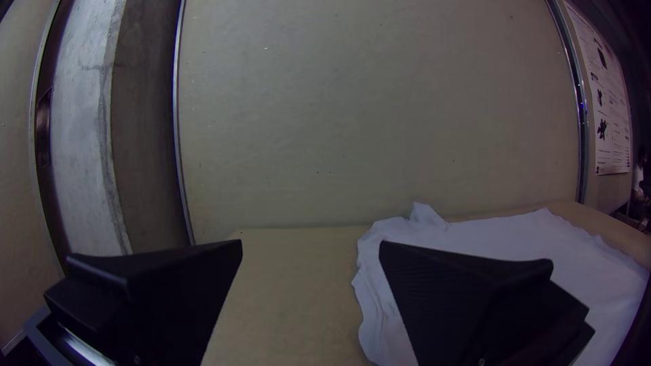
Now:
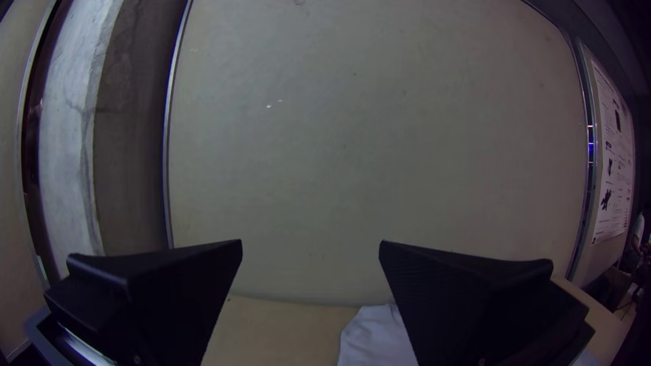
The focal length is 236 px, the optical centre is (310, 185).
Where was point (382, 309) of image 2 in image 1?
[395, 219]
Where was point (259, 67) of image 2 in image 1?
[255, 20]
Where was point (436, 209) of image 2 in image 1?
[429, 119]
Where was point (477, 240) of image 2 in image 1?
[475, 151]
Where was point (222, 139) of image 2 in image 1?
[227, 81]
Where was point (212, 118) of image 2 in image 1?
[217, 65]
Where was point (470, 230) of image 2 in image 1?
[466, 141]
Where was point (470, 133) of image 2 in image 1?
[447, 54]
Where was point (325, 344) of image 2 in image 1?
[341, 250]
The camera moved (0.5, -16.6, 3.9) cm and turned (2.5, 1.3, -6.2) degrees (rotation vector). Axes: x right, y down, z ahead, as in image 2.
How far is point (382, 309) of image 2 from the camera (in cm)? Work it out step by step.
Match in image 1: (395, 219)
Lens distortion: too large to triangulate
Estimated depth ≈ 48.0 cm
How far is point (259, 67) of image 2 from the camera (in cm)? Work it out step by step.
Match in image 1: (255, 20)
Lens distortion: too large to triangulate
Estimated depth ≈ 48.1 cm
